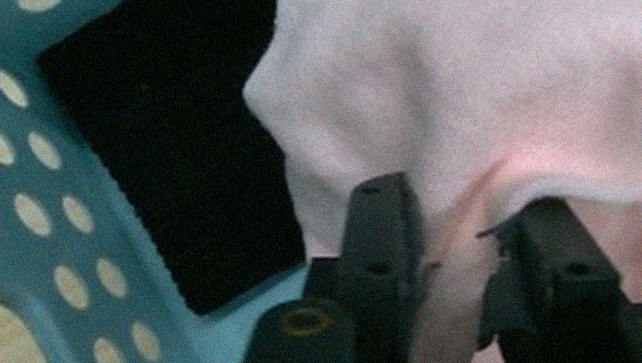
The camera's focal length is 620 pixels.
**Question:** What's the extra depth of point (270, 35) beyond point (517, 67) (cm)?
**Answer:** 6 centimeters

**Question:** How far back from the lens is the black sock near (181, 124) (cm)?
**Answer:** 15 centimeters

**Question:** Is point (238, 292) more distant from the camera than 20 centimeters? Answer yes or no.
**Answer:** no

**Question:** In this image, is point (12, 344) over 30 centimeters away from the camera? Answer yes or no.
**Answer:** no

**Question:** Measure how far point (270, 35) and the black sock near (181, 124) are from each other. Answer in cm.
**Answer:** 3 centimeters

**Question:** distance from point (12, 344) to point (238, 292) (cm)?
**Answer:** 6 centimeters

